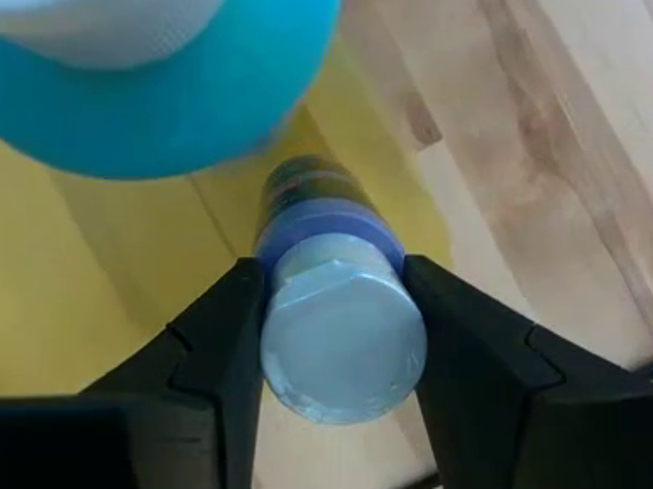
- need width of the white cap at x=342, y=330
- 25 mm
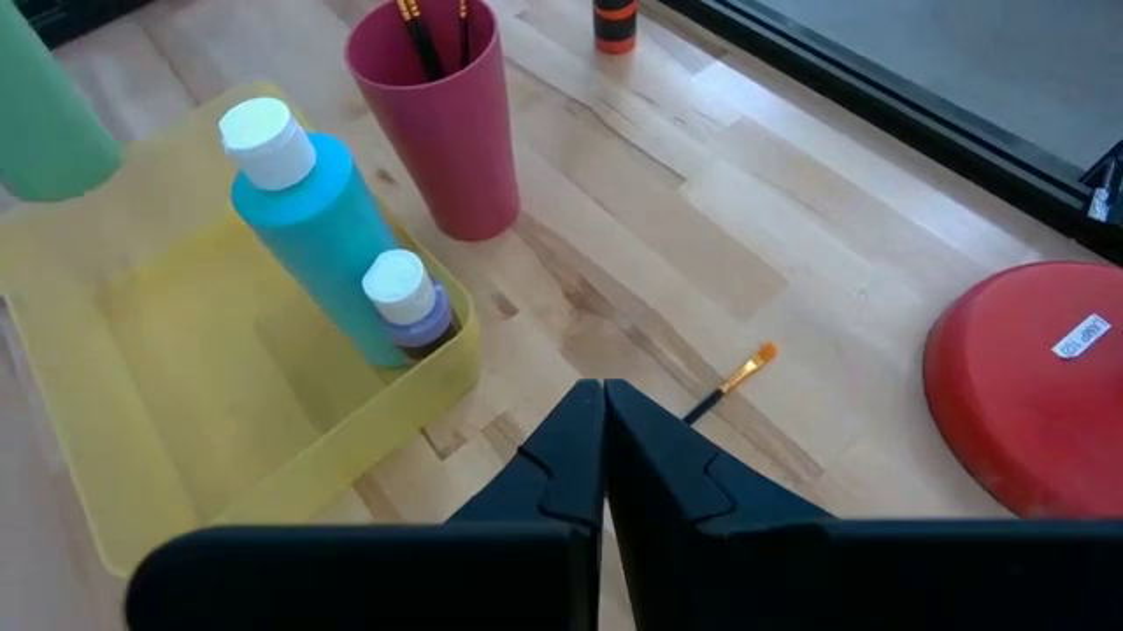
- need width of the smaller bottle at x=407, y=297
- 29 mm
